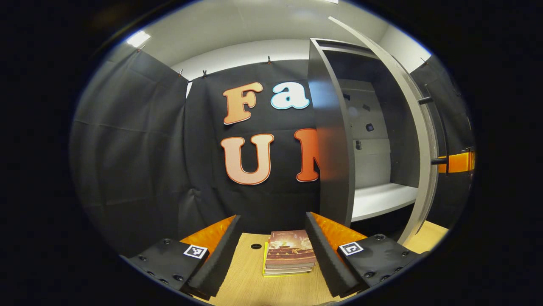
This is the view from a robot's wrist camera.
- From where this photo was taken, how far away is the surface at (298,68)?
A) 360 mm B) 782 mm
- B
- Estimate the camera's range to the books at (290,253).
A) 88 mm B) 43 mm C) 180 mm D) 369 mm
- D
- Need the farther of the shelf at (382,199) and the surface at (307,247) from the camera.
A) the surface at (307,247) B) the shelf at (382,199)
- A
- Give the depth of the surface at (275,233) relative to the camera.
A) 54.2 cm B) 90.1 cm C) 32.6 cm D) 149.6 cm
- A
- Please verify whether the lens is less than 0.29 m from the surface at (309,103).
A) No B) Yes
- A
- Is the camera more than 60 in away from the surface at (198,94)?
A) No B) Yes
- A
